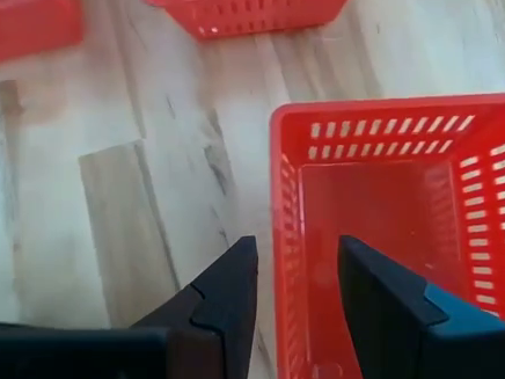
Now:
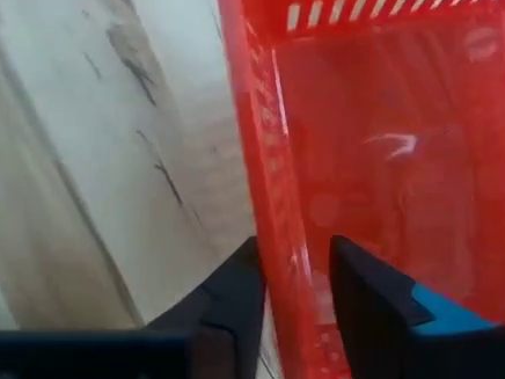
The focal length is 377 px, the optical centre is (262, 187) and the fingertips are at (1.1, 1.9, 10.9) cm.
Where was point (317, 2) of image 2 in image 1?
[327, 147]
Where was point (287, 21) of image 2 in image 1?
[309, 154]
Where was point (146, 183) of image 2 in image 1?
[212, 241]
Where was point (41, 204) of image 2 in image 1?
[142, 245]
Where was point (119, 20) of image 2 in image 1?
[212, 142]
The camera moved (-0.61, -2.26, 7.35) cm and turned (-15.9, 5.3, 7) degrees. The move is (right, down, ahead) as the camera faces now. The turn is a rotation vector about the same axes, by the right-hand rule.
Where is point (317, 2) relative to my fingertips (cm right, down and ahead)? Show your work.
Same point in image 1: (327, 147)
Lens distortion: small
Without the rotation = (327, 147) rotated by (15.9, -5.3, -7) degrees = (283, 30)
Disparity in x = 283 - 317 = -34 px
Pixels from centre = 283 - 262 = 21 px
Depth = (focal length · move right - pixels from centre · move ahead) / disparity = (377 · (-0.61) - 21 · 7.35) / (-34) = (-229.97 - 154.35) / (-34) = -384.32 / (-34) = 11.3 cm
Right of the camera = (x - centre x) · depth / focal length = (317 - 262) · 11.3 / 377 = 1.6 cm
Down from the camera = (y - centre y) · depth / focal length = (2 - 187) · 11.3 / 377 = -5.5 cm
From the fingertips = (right, down, depth) - fingertips = (1.6, -5.5, 11.3) - (1.1, 1.9, 10.9) = (0.5, -7.4, 0.4) cm
Between the fingers? no
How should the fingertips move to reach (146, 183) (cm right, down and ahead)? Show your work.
Same point in image 1: (212, 241)
Lens distortion: small
Without the rotation = (212, 241) rotated by (15.9, -5.3, -7) degrees = (177, 144)
Disparity in y = 144 - 183 = -39 px
Pixels from centre = 144 - 187 = -43 px
Depth = (focal length · move down - pixels from centre · move ahead) / disparity = (377 · (-2.26) - (-43) · 7.35) / (-39) = (-852.02 - (-316.05)) / (-39) = -535.97 / (-39) = 13.7 cm
Right of the camera = (x - centre x) · depth / focal length = (146 - 262) · 13.7 / 377 = -4.2 cm
Down from the camera = (y - centre y) · depth / focal length = (183 - 187) · 13.7 / 377 = -0.1 cm
From the fingertips = (right, down, depth) - fingertips = (-4.2, -0.1, 13.7) - (1.1, 1.9, 10.9) = (-5.3, -2.0, 2.8) cm
Between the fingers? no
